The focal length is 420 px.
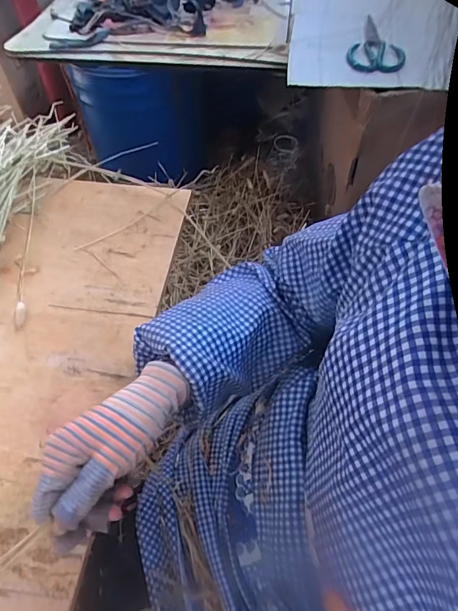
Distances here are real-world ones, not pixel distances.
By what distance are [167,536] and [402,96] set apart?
2.605ft

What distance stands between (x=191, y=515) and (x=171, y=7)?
1134 millimetres

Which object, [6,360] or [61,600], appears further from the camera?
[6,360]

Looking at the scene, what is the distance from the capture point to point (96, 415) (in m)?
0.313

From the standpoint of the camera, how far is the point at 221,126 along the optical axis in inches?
55.54

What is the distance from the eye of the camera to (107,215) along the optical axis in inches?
24.21

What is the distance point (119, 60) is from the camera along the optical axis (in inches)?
39.28

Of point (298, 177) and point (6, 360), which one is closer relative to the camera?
point (6, 360)

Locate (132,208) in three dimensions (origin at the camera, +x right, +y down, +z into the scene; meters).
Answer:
(-0.139, -0.140, 0.613)

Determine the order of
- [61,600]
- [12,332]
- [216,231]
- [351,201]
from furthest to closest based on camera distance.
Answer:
[216,231] → [351,201] → [12,332] → [61,600]

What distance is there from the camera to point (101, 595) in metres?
0.469

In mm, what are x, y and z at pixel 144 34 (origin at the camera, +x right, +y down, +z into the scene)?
(-204, -652, 1021)

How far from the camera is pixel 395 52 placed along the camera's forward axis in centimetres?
79.7

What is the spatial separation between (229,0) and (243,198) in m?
0.531

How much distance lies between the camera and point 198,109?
1213mm

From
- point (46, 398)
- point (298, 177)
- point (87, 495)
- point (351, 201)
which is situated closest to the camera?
point (87, 495)

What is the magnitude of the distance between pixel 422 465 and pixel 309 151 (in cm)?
118.4

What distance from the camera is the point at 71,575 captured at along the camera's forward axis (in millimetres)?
365

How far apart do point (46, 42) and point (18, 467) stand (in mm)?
1029

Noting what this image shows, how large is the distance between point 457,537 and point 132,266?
47.0cm

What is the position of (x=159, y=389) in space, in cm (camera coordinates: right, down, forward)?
(-5.5, 6.6, 33.7)

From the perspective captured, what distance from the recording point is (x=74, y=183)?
646 millimetres
